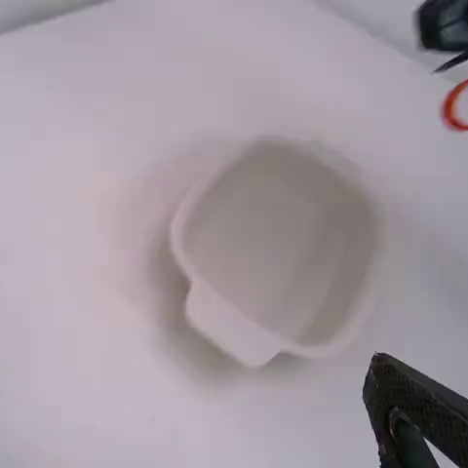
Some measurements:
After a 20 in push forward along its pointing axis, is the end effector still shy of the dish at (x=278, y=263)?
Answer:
No.
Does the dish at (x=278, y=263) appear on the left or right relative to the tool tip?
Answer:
Right.
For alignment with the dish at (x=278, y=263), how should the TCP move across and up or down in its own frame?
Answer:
Right: 3.2 in, down: 3.4 in.
